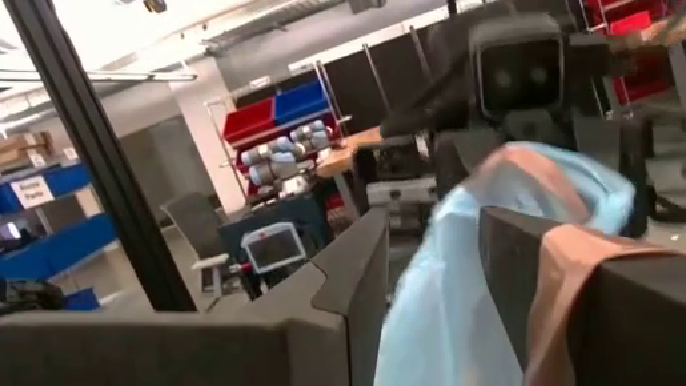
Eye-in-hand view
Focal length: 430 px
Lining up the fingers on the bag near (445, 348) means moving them 0.5 centimeters to the right and 4.5 centimeters down.
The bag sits 12.8 centimeters from the camera.
